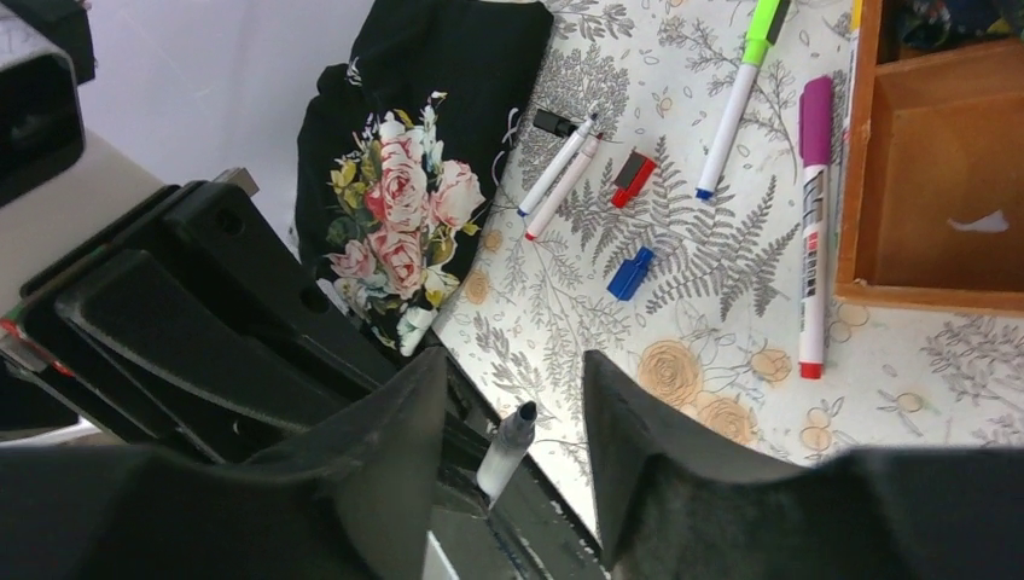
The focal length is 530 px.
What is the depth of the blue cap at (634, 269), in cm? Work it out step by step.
Real size ≈ 3.5 cm
Endpoints: (616, 297), (649, 247)
Size in the image = √((649 - 616)² + (297 - 247)²) = 60 px
Depth = focal length · real size / size in the image = 530 · 3.5 / 60 = 30.9 cm
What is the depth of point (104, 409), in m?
0.146
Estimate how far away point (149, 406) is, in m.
0.145
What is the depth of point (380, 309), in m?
0.435
